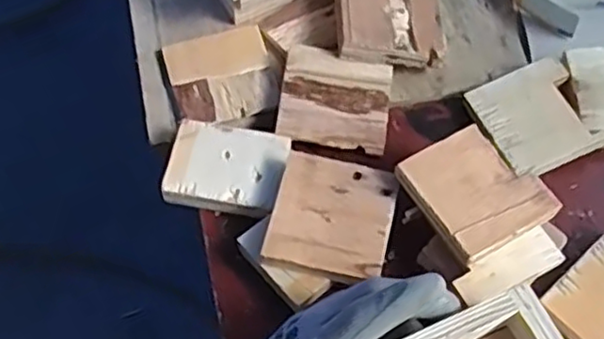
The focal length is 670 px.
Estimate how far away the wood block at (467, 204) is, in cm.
49.5
